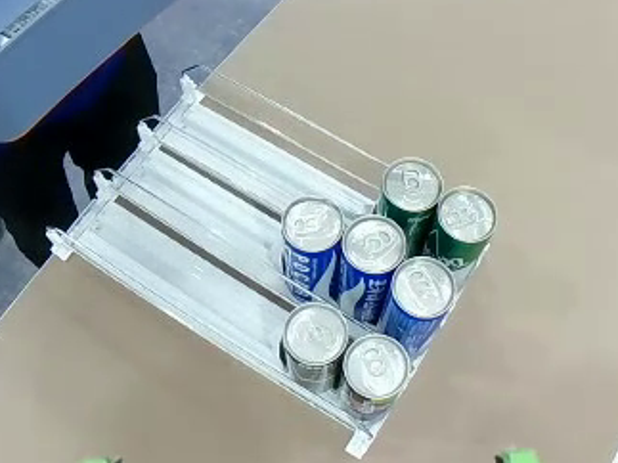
Checking: how far is the spot at pixel (477, 119) from my camera right now?
a) 76.9 centimetres
b) 45.3 centimetres
Answer: a
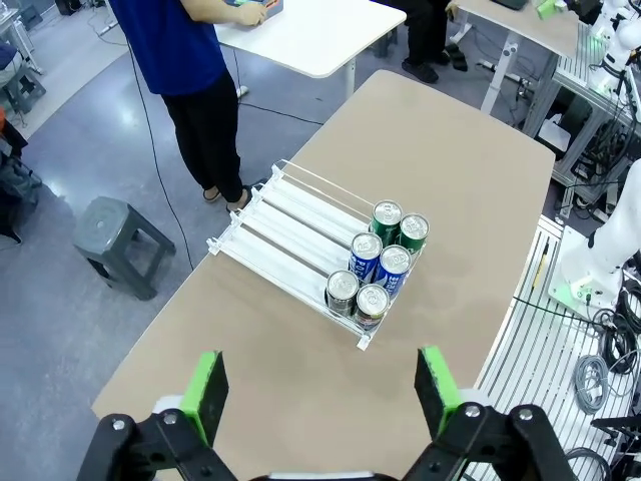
Checking: how far is the spot at pixel (569, 446) from my camera right now?
a) 63.2 centimetres
b) 41.5 centimetres
c) 27.3 centimetres
Answer: a
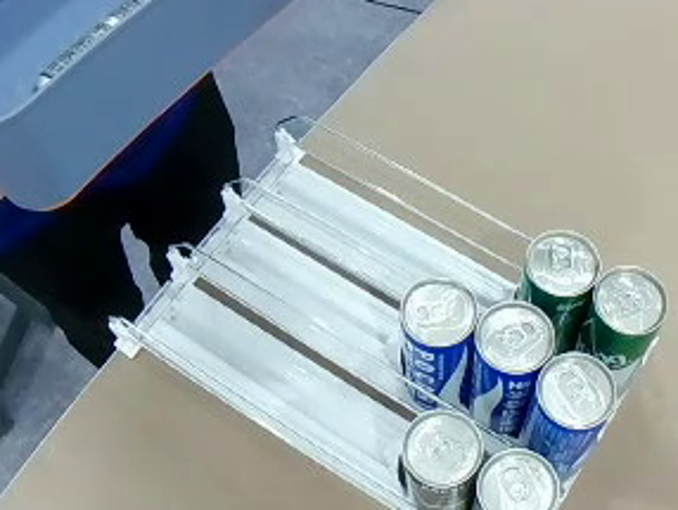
Checking: how far is the spot at pixel (581, 91) from my camera right now?
a) 139.9 centimetres
b) 419.8 centimetres
c) 80.7 centimetres
d) 242.3 centimetres
Answer: c
